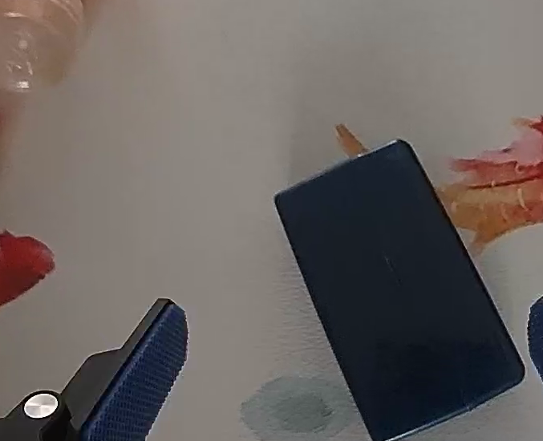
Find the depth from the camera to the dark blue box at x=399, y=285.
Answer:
about 0.150 meters
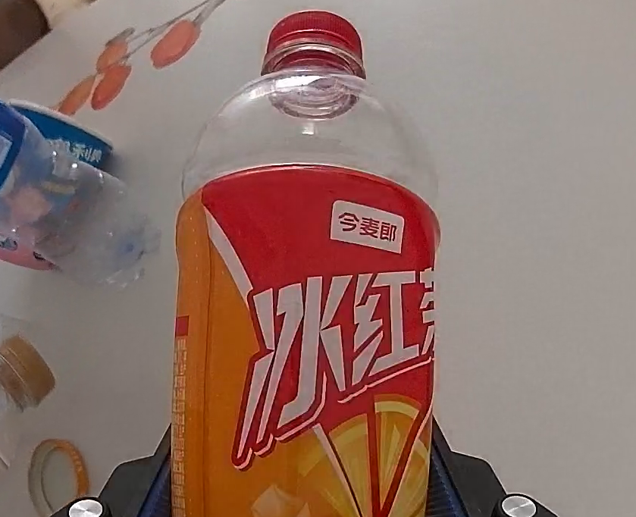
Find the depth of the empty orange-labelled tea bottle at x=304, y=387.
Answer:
about 0.078 meters
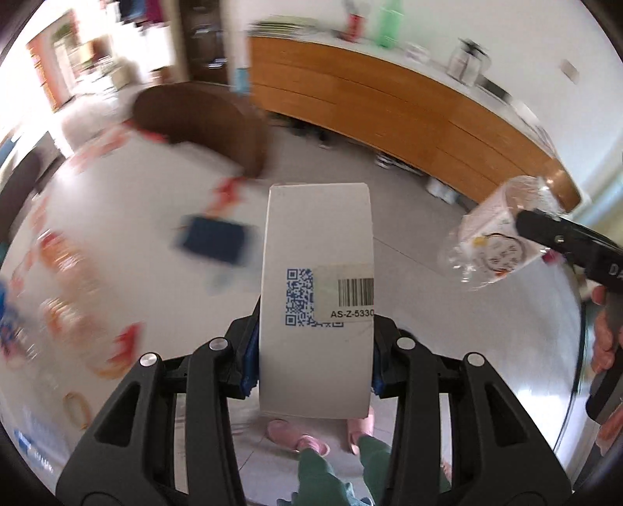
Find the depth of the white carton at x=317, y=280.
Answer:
about 0.084 meters
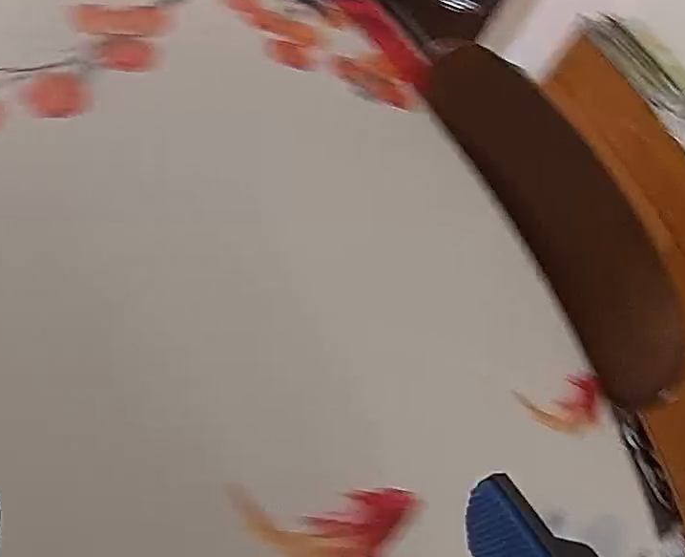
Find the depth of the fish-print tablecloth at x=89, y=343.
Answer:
about 0.329 meters
